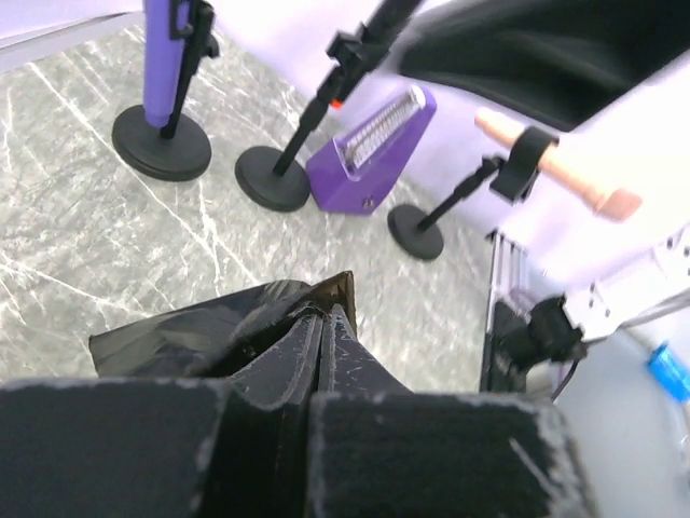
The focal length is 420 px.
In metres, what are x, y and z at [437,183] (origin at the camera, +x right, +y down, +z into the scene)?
(0.186, -0.154, 0.839)

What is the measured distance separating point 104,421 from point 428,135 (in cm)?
80.6

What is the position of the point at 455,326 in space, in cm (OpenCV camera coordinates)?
(17.1, 9.9, 64.4)

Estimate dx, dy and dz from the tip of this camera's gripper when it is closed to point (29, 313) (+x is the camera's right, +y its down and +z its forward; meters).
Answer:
(-0.262, 0.027, 0.207)

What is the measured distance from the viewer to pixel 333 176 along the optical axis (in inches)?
23.42

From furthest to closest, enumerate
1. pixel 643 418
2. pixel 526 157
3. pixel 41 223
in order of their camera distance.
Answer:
pixel 643 418
pixel 526 157
pixel 41 223

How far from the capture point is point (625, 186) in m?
0.478

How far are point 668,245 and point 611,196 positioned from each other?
7.7cm

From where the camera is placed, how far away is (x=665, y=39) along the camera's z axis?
12.7 centimetres

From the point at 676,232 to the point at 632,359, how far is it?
575 millimetres

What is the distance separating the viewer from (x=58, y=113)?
0.471 metres

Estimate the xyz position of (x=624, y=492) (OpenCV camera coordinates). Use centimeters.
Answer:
(43.7, 35.8, 64.9)

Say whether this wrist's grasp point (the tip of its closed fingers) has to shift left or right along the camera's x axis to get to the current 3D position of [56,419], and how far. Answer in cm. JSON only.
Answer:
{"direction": "left", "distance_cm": 1.7}

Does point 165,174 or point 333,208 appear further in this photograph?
point 333,208

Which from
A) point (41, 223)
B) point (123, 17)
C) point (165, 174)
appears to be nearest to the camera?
point (41, 223)

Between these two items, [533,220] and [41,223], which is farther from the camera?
[533,220]

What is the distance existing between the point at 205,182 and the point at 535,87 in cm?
45.9

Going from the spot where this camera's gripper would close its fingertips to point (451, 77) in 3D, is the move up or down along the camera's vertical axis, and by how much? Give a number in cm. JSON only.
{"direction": "up", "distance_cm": 7.7}

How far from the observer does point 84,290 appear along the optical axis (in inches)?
15.32

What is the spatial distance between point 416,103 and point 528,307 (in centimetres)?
44.4

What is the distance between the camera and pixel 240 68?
70.0 centimetres

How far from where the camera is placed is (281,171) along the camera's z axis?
0.580 m

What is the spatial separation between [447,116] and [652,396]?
2.327 feet

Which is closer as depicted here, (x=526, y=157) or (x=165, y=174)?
(x=165, y=174)

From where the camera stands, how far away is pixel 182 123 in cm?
53.9

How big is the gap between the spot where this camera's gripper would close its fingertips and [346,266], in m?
0.438

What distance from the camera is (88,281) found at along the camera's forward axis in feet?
1.298
